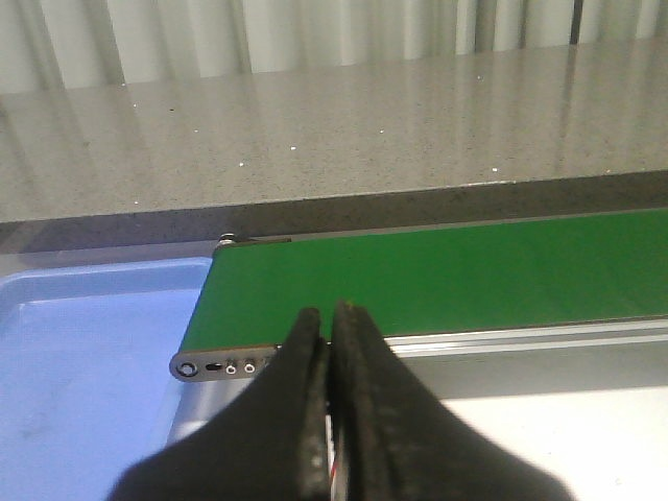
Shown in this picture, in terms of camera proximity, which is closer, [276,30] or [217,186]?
[217,186]

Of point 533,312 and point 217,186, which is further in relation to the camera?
point 217,186

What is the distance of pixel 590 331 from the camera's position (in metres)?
0.374

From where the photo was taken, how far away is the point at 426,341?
1.245ft

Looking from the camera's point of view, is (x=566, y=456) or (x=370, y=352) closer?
(x=370, y=352)

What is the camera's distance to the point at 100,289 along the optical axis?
579 mm

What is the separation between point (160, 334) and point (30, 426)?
0.129 m

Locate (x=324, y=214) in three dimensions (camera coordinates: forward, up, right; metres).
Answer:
(0.552, 0.014, -0.012)

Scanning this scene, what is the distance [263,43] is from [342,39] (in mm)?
166

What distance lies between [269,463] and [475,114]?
733 mm

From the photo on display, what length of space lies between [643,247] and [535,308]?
0.439 ft

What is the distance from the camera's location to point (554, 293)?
40.5cm

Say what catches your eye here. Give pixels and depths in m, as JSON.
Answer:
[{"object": "blue tray", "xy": [85, 356], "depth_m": 0.491}]

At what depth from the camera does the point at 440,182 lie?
54.7 cm

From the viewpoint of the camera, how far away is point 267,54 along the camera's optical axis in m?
1.090

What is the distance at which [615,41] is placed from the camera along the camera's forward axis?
108.3 centimetres

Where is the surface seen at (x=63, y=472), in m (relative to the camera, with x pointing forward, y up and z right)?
(0.380, -0.181, -0.201)

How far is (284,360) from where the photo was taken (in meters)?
0.093
